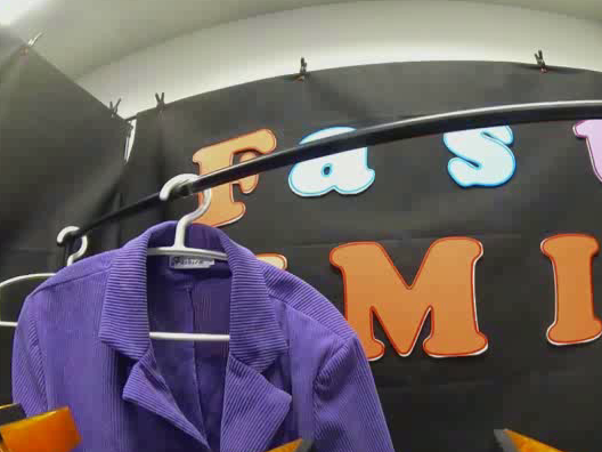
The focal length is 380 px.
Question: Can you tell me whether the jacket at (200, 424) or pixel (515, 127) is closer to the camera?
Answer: jacket at (200, 424)

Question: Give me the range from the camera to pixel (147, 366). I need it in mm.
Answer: 329

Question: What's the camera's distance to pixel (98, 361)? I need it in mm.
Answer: 322

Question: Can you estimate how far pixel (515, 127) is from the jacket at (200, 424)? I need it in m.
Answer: 1.110

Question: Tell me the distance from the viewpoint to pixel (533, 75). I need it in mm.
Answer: 968

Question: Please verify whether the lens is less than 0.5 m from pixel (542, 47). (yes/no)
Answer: no

